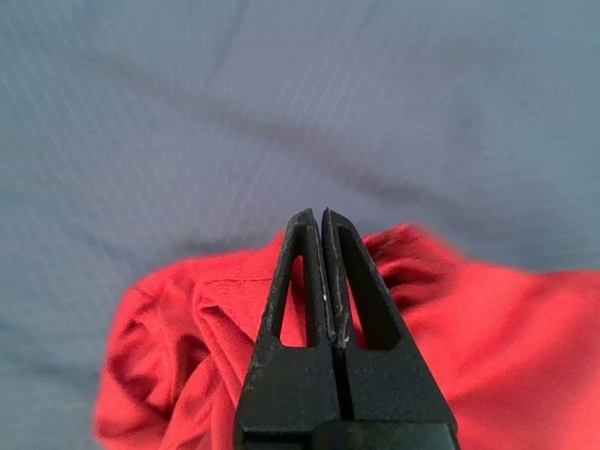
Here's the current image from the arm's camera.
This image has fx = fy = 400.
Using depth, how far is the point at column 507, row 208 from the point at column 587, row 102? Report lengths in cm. The point at column 507, row 208 and the point at column 587, row 102 sit about 7.0cm from each other.
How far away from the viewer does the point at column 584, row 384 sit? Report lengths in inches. From the lens, the point at column 584, row 384 is about 5.9in away.
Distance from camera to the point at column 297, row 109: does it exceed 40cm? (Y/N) N.
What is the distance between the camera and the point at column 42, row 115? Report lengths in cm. Seen from the camera, the point at column 42, row 115 lies at a depth of 20.4cm.
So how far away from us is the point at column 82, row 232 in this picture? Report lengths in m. The point at column 82, row 232 is at a depth of 0.191m.
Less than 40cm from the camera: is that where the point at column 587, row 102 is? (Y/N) Y.
